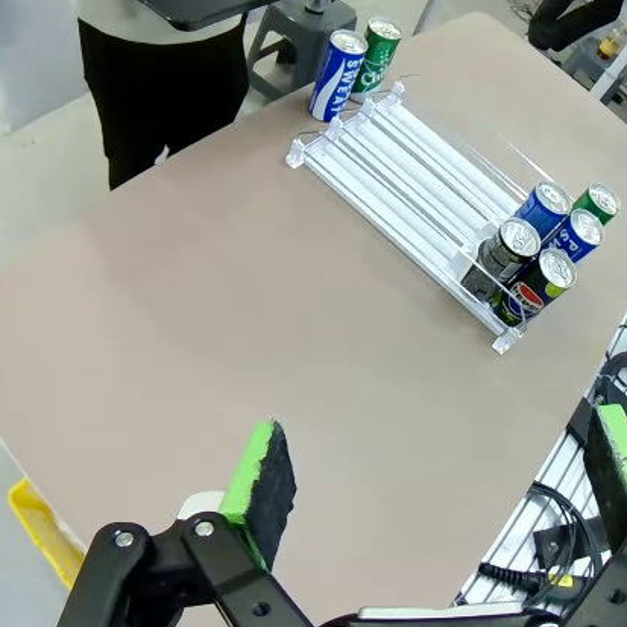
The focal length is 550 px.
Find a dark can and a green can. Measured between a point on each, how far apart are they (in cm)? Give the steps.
Dark can: pixel (512, 246), depth ≈ 60.2 cm
Green can: pixel (384, 34), depth ≈ 73.1 cm
Gap in the image plane ≈ 34.1 cm
Depth gap = 73.1 - 60.2 = 12.9 cm
Total distance = √(gap in the image plane² + depth gap²) = √(34.1² + 12.9²) = 36.5 cm
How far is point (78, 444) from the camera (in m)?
0.451
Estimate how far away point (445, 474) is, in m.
0.570
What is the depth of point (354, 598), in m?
0.469
